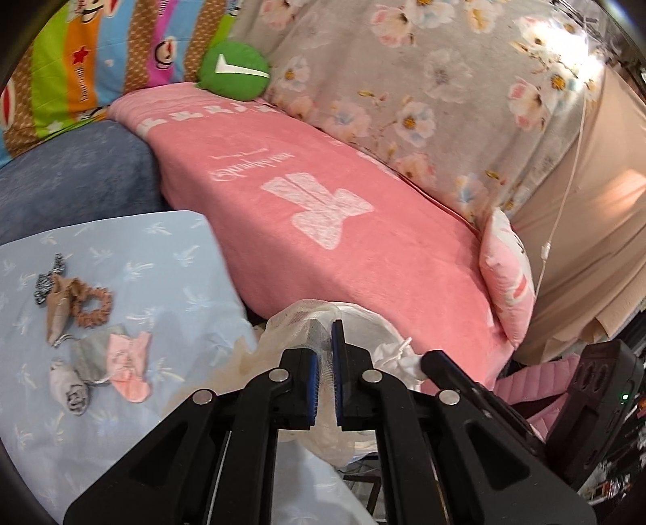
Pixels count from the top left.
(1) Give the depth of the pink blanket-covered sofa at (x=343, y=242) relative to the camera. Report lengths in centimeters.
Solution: It's 51.2 centimeters away.
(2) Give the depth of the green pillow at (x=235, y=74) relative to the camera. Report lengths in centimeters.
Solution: It's 82.0 centimeters away.
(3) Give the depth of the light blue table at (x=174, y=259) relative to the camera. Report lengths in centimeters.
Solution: It's 35.9 centimeters away.
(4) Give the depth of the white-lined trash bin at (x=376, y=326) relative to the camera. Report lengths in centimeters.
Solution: It's 45.0 centimeters away.
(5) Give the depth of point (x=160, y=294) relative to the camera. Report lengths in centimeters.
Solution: It's 30.9 centimeters away.
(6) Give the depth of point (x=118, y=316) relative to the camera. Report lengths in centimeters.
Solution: It's 25.1 centimeters away.
